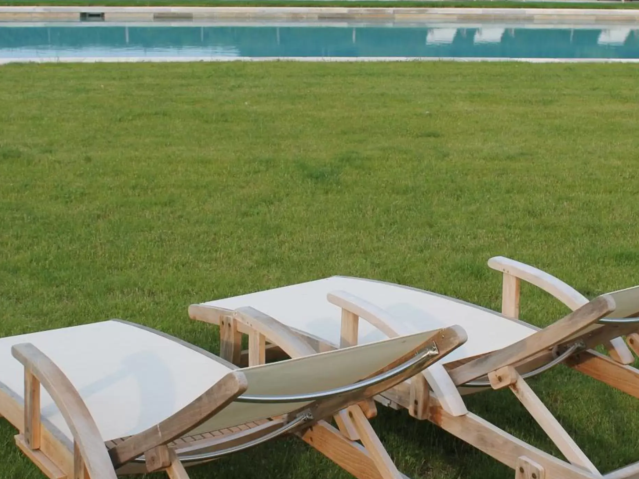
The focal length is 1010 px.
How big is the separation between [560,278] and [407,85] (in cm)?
548

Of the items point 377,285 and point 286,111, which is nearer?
point 377,285

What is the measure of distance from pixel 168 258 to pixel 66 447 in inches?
91.6

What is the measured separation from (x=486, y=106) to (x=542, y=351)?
6430mm

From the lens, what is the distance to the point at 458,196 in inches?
235

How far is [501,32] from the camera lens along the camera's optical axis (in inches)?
728

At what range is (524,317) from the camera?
4149 mm

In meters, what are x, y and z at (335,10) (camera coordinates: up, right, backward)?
(4.52, 0.31, -19.93)

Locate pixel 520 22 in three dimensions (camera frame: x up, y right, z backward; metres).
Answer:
(4.39, 4.07, -20.40)

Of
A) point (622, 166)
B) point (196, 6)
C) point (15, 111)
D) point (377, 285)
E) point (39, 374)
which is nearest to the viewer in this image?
point (39, 374)

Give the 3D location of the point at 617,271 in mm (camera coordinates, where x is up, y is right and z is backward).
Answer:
(-147, 1376, -4691)

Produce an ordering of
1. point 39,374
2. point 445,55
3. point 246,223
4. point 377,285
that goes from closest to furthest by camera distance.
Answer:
point 39,374 → point 377,285 → point 246,223 → point 445,55

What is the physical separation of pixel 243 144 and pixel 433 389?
181 inches

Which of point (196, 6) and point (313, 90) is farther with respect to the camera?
point (196, 6)

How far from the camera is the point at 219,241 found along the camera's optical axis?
16.6 ft

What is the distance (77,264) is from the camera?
469cm

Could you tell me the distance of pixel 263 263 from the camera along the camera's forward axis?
4.76 metres

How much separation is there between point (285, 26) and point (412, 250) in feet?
48.8

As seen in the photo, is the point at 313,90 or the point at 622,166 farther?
the point at 313,90

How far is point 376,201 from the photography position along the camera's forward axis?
19.0 feet

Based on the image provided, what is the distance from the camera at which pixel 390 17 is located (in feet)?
65.9

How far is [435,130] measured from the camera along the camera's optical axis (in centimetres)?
772

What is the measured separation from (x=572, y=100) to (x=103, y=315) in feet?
20.5
